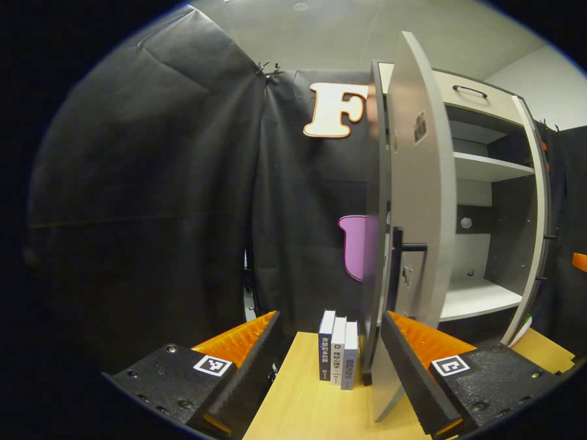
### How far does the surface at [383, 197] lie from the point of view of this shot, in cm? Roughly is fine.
37 cm.

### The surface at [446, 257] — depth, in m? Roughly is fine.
0.14 m.

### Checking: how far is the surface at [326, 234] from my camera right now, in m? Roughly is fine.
0.77 m.

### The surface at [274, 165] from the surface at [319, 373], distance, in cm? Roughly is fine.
85 cm.

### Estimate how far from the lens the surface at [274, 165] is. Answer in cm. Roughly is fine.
77 cm.

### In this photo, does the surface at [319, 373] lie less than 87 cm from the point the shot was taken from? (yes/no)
Yes.

